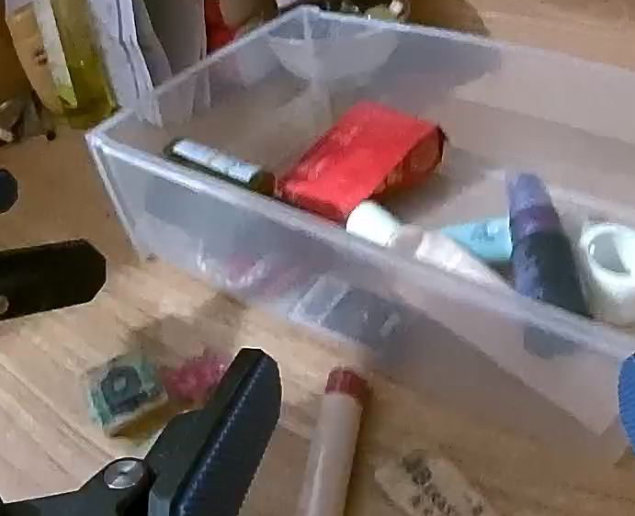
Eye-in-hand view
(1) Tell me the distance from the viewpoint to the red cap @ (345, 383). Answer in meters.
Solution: 0.210m.
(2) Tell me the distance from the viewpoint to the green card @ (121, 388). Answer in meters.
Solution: 0.225m.
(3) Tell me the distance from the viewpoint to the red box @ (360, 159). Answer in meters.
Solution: 0.290m.
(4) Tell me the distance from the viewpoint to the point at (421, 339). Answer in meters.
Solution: 0.186m.
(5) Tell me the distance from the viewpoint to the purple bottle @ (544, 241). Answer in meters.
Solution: 0.207m.
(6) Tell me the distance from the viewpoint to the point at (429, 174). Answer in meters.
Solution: 0.301m.
